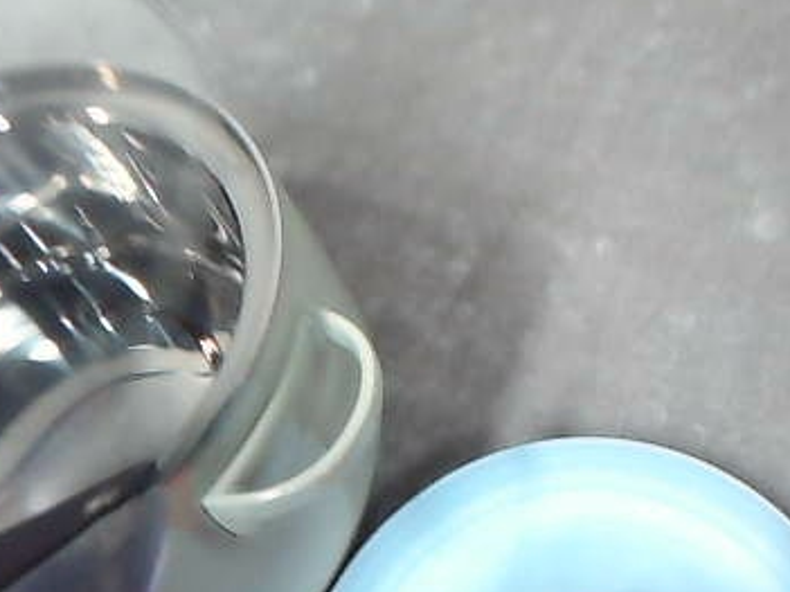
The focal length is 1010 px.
axial distance tip to the blue plate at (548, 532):
21.4 centimeters
Wrist image vertical direction from the gripper axis for the blue plate:
down
the blue plate lateral displacement from the fingertips:
1.0 centimeters right
